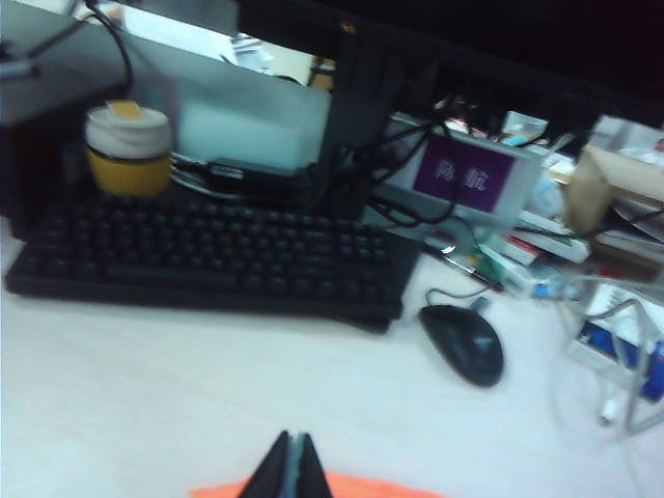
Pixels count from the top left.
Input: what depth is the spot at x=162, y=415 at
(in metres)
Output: 0.354 metres
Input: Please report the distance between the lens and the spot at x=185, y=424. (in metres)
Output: 0.352 metres
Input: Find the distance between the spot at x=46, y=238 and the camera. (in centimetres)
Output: 44.0 centimetres
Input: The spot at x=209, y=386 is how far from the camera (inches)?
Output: 15.1 inches
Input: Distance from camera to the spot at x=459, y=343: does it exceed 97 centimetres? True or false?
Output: False
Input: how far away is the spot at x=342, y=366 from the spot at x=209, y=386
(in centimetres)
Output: 12.0 centimetres
